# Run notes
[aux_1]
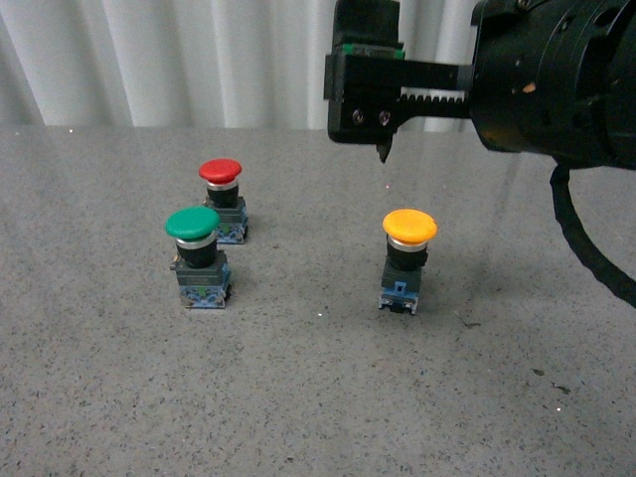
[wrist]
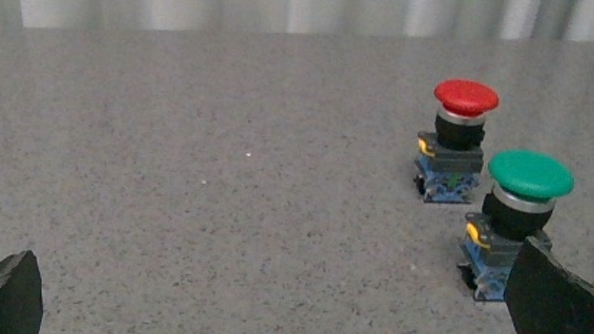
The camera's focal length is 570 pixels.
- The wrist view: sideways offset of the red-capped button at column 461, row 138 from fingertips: right: 14.7 cm
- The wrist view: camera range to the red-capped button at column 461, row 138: 35.7 cm
